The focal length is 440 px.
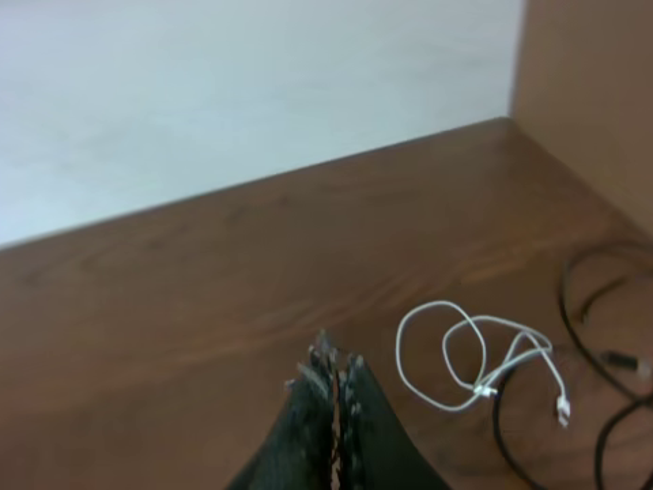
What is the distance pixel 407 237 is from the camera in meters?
0.655

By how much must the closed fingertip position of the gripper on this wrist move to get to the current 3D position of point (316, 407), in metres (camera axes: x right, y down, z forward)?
(-0.002, -0.006, -0.017)

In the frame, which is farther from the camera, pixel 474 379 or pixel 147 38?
pixel 147 38

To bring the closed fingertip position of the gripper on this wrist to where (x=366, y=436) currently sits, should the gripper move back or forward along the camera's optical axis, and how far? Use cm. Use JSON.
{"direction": "back", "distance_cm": 3.0}

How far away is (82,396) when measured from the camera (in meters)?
0.532

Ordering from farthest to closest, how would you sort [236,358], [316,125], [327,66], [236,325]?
[316,125] > [327,66] > [236,325] > [236,358]

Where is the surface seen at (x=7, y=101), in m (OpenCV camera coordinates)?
(-0.446, -0.201, 0.610)

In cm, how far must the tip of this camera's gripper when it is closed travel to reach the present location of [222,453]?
42.8

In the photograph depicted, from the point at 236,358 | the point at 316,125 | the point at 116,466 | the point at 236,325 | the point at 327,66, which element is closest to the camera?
the point at 116,466

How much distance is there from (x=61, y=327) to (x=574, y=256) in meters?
0.712

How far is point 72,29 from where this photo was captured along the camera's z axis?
576 mm

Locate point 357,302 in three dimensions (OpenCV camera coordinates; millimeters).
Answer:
(40, 76, 583)

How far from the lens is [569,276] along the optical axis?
0.569 meters

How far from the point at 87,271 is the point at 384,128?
55.4cm

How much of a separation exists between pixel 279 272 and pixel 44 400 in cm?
33.2

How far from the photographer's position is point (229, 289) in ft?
2.052

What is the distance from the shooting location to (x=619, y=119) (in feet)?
1.970

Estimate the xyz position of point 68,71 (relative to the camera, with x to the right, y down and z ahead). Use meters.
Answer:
(-0.358, -0.241, 0.607)

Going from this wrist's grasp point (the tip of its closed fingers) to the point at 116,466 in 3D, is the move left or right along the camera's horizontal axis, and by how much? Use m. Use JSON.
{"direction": "left", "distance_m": 0.224}

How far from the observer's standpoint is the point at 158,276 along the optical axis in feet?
2.166

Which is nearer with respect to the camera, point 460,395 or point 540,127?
point 460,395

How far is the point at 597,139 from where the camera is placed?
2.126 feet

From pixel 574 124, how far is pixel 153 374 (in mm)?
711

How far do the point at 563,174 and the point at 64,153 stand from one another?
31.21 inches

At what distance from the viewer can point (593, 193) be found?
673 millimetres

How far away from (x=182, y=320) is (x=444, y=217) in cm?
40.9

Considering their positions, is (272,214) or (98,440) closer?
(98,440)
